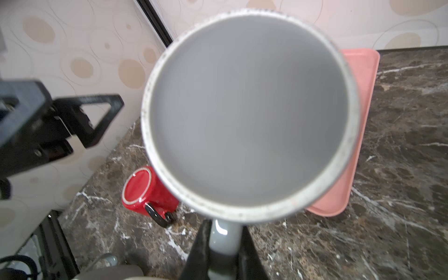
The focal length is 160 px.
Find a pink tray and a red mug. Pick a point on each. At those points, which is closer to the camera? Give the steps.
Pink tray: pixel (363, 58), depth: about 36.0 cm
Red mug: pixel (147, 197), depth: about 28.9 cm
Compare the depths: 28.9 < 36.0
Answer: red mug
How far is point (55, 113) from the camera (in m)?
0.191
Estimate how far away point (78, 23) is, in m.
0.485
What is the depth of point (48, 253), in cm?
41.7
